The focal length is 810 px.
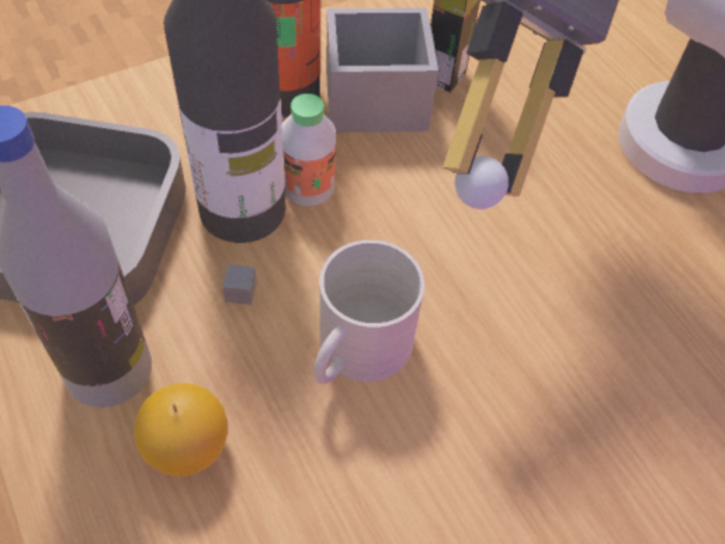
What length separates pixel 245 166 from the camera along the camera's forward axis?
2.351 feet

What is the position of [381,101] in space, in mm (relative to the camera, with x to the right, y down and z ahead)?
(20, -180, 864)

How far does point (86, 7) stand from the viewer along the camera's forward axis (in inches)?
77.28

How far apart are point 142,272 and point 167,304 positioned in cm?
4.0

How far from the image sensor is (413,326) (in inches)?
27.08

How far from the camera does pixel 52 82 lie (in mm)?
1813

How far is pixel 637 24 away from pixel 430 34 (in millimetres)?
325

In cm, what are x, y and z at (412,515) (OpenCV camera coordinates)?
(4.0, 19.7, 65.8)

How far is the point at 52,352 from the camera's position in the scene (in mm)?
629

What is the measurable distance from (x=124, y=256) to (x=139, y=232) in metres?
0.031

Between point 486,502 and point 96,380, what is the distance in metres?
0.333

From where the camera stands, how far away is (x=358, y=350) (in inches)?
26.81

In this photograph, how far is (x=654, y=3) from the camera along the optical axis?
1055 millimetres

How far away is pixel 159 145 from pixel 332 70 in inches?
7.49

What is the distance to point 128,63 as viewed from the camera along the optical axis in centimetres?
185.8

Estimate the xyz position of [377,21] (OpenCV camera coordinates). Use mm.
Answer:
(16, -273, 891)

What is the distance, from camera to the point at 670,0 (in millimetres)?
762
